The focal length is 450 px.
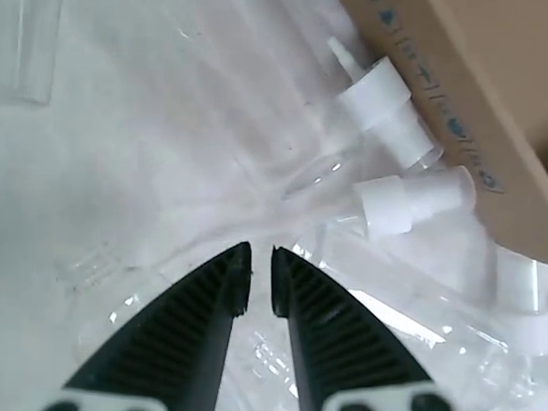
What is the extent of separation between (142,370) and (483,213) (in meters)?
0.152

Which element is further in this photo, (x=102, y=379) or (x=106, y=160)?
(x=106, y=160)

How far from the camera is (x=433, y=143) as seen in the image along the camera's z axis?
7.08 inches

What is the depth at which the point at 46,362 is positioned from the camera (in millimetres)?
176

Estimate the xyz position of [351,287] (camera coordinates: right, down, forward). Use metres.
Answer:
(0.033, 0.034, 0.187)

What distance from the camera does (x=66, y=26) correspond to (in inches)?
6.66

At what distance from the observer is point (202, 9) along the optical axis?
17.3 centimetres

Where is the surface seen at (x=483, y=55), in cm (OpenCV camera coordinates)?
(8.7, -6.2, 18.5)

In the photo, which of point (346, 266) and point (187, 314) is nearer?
point (187, 314)

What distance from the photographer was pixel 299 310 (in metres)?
0.109

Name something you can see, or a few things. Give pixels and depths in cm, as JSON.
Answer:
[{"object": "cardboard box", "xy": [474, 93], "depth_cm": 13.8}]

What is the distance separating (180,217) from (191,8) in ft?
0.262

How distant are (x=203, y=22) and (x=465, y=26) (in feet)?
0.348

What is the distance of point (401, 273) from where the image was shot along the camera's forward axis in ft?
0.619

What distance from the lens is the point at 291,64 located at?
178 millimetres

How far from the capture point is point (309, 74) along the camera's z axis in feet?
0.587

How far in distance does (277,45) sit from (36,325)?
0.143 metres
